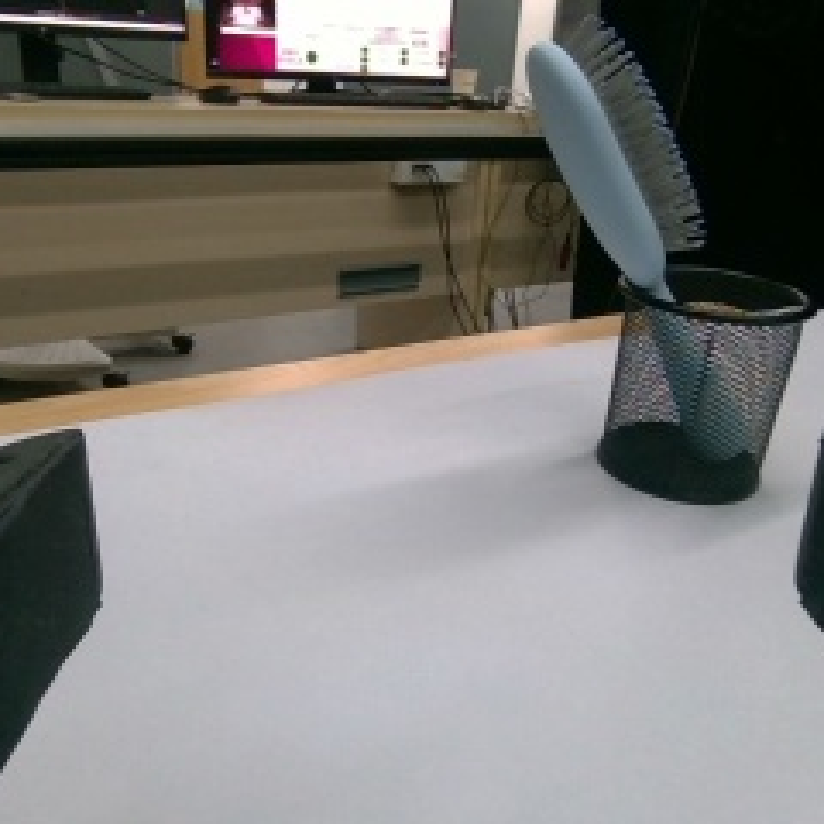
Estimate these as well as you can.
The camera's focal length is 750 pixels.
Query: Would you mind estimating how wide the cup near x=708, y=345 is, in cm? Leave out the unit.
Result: 8
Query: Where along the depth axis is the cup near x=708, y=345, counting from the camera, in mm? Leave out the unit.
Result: 333
